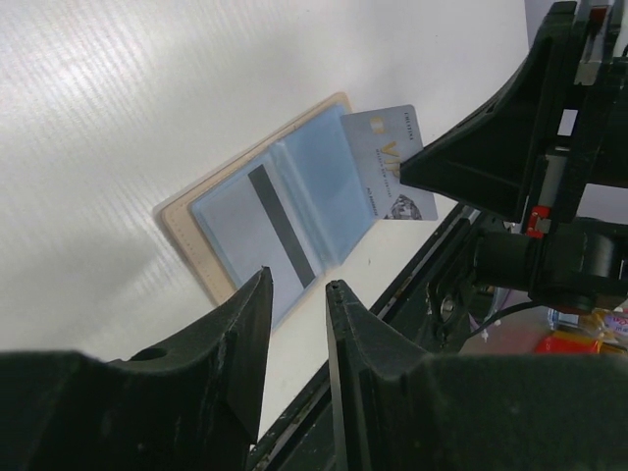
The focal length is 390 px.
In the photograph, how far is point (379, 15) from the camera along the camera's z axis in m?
0.29

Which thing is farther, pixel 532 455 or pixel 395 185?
pixel 395 185

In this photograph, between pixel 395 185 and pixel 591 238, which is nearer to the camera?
pixel 395 185

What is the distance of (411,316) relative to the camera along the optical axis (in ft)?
1.21

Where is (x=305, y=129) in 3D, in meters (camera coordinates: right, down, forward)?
(-0.007, -0.070, 0.243)

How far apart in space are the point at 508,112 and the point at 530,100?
1.2 cm

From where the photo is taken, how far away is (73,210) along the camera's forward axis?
162 mm

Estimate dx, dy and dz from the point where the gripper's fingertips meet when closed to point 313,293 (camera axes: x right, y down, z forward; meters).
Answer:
(0.004, 0.019, 0.118)

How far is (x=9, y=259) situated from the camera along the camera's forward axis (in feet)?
0.49

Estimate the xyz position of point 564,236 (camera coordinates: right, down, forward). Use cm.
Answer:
(23.4, -0.3, 35.9)

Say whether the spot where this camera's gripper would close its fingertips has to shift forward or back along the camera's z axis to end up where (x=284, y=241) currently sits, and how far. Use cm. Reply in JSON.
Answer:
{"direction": "forward", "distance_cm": 8.7}

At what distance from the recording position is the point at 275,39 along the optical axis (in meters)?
0.23

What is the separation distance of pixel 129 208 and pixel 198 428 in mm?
140

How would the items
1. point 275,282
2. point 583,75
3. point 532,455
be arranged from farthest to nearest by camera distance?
point 275,282 → point 583,75 → point 532,455

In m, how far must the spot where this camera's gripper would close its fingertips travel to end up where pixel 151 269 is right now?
0.08

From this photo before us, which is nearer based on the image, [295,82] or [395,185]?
[295,82]

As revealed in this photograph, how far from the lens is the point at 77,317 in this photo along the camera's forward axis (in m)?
0.17

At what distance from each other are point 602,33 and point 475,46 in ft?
0.97

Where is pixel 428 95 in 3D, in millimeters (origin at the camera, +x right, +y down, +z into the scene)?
(103, -133, 353)

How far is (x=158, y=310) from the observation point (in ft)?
0.63

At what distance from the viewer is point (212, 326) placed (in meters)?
0.10

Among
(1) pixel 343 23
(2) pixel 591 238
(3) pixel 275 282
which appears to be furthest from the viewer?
(2) pixel 591 238

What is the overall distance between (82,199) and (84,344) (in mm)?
64

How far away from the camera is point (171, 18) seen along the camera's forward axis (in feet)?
0.60

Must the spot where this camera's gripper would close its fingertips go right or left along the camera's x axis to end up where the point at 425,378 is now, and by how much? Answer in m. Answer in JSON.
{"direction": "right", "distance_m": 0.016}

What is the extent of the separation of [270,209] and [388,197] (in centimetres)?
9.7

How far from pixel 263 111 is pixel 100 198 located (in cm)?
10.3
